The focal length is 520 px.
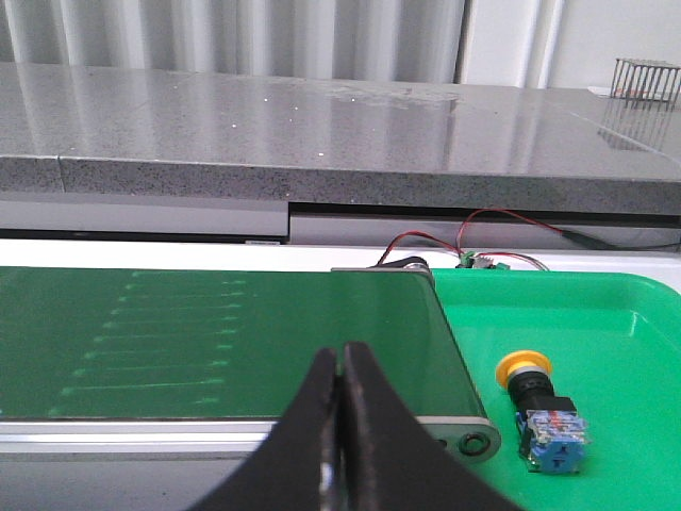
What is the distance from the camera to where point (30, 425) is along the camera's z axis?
0.254m

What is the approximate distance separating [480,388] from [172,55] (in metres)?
0.913

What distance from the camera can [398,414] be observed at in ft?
0.272

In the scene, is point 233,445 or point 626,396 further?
point 626,396

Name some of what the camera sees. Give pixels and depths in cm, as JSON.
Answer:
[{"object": "green conveyor belt", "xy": [214, 341], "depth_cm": 31.6}, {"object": "bright green tray", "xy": [628, 320], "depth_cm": 47.3}, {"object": "button", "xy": [542, 409], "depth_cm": 32.8}]

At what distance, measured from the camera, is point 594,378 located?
401 millimetres

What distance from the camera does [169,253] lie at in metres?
0.559

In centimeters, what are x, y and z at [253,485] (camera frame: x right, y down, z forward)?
(-1.0, 3.0, 6.5)

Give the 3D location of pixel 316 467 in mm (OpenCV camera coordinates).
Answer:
(-3, 29, 69)

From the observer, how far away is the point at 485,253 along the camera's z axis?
0.566 metres

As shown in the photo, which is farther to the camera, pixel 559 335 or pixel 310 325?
pixel 559 335

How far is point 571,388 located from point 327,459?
1.220 ft

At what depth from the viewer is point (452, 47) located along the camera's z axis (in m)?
1.099

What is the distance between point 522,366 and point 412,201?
241 mm

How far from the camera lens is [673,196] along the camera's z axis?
56.9cm

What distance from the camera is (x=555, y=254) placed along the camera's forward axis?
1.939 feet

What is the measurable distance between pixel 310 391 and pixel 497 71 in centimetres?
116.2
